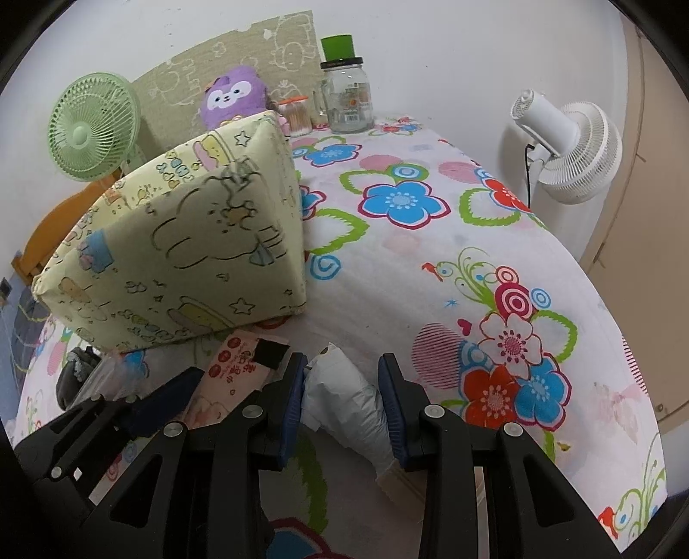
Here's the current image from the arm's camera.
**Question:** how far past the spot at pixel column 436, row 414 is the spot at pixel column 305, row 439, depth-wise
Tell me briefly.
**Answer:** About 3.7 cm further away.

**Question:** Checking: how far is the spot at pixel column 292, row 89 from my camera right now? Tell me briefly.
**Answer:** Its depth is about 42.7 cm.

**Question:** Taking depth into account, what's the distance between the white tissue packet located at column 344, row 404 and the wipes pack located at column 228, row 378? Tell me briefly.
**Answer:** roughly 6.9 cm

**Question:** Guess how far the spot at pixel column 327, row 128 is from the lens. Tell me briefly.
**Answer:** About 44.8 cm.

